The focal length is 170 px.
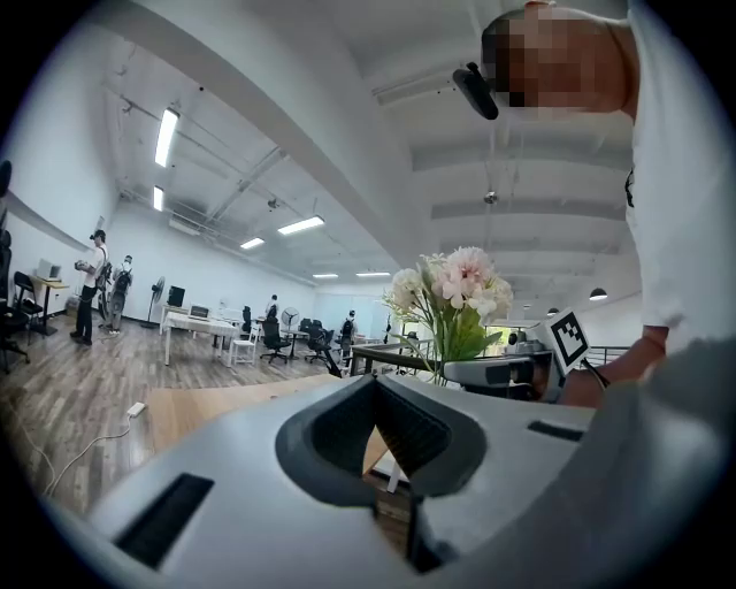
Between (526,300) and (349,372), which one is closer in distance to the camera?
(349,372)

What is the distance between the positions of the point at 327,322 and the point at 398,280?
5.910 m

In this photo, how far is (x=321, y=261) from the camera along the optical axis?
6.447 metres

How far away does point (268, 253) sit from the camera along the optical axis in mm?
5689

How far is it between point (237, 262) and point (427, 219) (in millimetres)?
5814

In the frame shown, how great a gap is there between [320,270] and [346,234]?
217.7 centimetres

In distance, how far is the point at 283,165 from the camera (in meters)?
2.432

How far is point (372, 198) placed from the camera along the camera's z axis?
1369mm

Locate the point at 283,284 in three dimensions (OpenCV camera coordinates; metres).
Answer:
(-3.274, -0.256, 6.209)

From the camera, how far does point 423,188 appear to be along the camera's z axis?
2.801m

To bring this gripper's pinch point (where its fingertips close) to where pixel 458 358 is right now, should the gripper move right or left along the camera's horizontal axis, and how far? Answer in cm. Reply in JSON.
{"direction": "right", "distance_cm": 10.1}

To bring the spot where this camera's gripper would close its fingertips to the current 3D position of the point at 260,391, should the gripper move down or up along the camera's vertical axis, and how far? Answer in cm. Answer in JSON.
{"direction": "down", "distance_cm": 50.2}

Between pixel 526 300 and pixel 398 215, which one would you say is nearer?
pixel 398 215

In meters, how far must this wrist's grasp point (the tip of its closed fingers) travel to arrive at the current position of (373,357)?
1.324

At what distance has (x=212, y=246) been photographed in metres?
4.128

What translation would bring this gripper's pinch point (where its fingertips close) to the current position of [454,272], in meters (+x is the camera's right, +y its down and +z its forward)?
(0.083, -0.074, 0.063)

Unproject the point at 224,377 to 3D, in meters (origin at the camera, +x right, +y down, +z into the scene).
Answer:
(-2.203, 1.322, 2.026)

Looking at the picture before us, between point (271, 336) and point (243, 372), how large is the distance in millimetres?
1347

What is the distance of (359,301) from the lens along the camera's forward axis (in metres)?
5.837

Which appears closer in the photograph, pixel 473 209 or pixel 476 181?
pixel 476 181

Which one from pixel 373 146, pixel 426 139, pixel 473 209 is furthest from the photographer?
pixel 473 209

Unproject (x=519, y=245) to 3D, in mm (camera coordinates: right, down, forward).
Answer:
(3975, -1219, 3682)

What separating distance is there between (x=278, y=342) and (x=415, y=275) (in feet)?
14.306

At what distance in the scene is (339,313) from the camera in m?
5.847

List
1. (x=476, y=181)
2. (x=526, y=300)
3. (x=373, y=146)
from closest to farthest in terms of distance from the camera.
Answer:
1. (x=373, y=146)
2. (x=476, y=181)
3. (x=526, y=300)

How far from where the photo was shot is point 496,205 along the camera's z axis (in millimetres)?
2718

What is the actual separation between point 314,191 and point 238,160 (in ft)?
5.016
